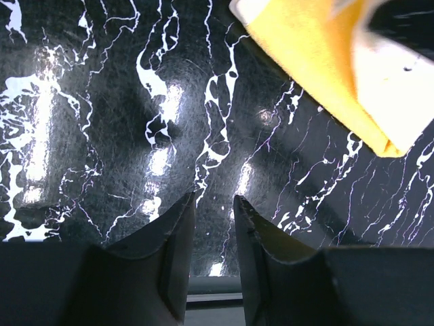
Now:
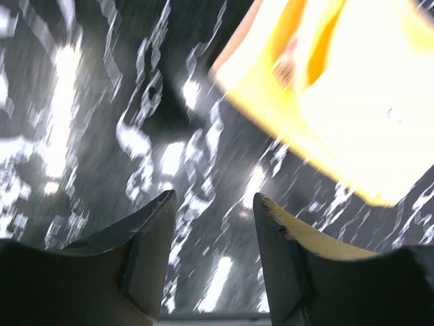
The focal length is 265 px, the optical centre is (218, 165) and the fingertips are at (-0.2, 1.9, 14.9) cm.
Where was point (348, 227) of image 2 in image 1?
[358, 183]
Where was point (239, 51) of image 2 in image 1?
out of view
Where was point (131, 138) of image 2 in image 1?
[150, 78]
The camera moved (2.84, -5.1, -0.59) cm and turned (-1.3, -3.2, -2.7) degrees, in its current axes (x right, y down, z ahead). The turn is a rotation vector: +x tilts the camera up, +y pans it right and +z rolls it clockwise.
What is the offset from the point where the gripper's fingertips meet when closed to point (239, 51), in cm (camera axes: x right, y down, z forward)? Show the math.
Same point in image 1: out of view, so can't triangulate
Estimated depth ≈ 17.7 cm
Right of the camera = (x - centre x) × depth / focal length = (239 - 218) × 17.7 / 265 = 1.4 cm
Down from the camera = (y - centre y) × depth / focal length = (51 - 165) × 17.7 / 265 = -7.6 cm
Offset = (right, down, depth) - fingertips = (1.4, -7.6, 17.7) - (-0.2, 1.9, 14.9) = (1.6, -9.5, 2.8) cm
Is that point where the fingertips would close? no
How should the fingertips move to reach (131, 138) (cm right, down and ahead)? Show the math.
Same point in image 1: (150, 78)
Lens distortion: small
Without the rotation = (150, 78) rotated by (1.3, 3.2, 2.7) degrees = (169, 70)
Shift in y = 70 - 138 = -68 px
Pixels from centre = 70 - 165 = -95 px
Depth = (focal length × move down - pixels from centre × move ahead) / shift = (265 × (-5.1) - (-95) × (-0.59)) / (-68) = (-1351.5 - 56.05) / (-68) = -1407.55 / (-68) = 20.7 cm
Right of the camera = (x - centre x) × depth / focal length = (131 - 218) × 20.7 / 265 = -6.8 cm
Down from the camera = (y - centre y) × depth / focal length = (138 - 165) × 20.7 / 265 = -2.1 cm
Offset = (right, down, depth) - fingertips = (-6.8, -2.1, 20.7) - (-0.2, 1.9, 14.9) = (-6.6, -4.0, 5.8) cm
Is that point where the fingertips would close? no
